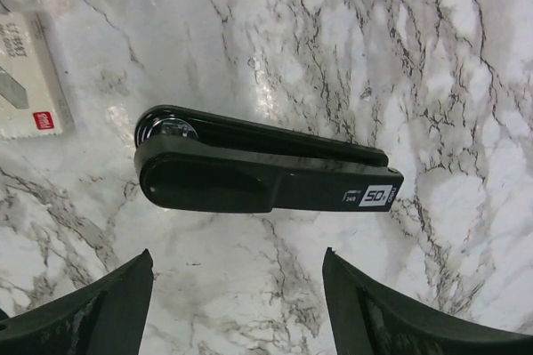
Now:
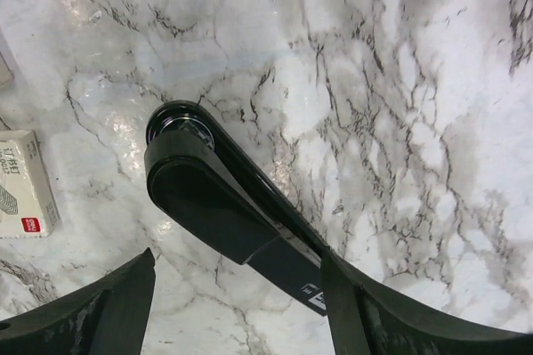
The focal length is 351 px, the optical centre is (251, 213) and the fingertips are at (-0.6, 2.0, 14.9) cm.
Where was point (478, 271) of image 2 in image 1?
[515, 161]
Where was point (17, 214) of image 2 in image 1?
[28, 109]
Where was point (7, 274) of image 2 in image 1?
[23, 193]
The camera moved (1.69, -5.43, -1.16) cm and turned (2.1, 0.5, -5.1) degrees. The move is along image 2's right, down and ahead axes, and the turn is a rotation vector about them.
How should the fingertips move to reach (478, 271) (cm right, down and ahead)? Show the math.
In image 1: (515, 161)
Lens distortion: small
Without the rotation = (515, 161) rotated by (-2.1, -0.5, 5.1) degrees = (512, 198)
Parallax in y = 198 - 271 = -73 px
Pixels from centre = 198 - 213 = -15 px
Depth = (focal length * move down - pixels from centre * move ahead) / parallax = (351 * (-5.43) - (-15) * (-1.16)) / (-73) = (-1905.93 - 17.4) / (-73) = -1923.33 / (-73) = 26.3 cm
Right of the camera ≈ 17.2 cm
Down from the camera ≈ 4.4 cm
From the fingertips = (right, down, depth) - fingertips = (17.2, 4.4, 26.3) - (-0.6, 2.0, 14.9) = (17.8, 2.4, 11.4) cm
Between the fingers? no
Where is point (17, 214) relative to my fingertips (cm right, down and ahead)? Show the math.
In image 1: (28, 109)
Lens distortion: small
Without the rotation = (28, 109) rotated by (-2.1, -0.5, 5.1) degrees = (36, 103)
Parallax in y = 103 - 214 = -111 px
Pixels from centre = 103 - 213 = -110 px
Depth = (focal length * move down - pixels from centre * move ahead) / parallax = (351 * (-5.43) - (-110) * (-1.16)) / (-111) = (-1905.93 - 127.6) / (-111) = -2033.53 / (-111) = 18.3 cm
Right of the camera ≈ -12.4 cm
Down from the camera ≈ 0.1 cm
From the fingertips = (right, down, depth) - fingertips = (-12.4, 0.1, 18.3) - (-0.6, 2.0, 14.9) = (-11.8, -1.9, 3.4) cm
Between the fingers? no
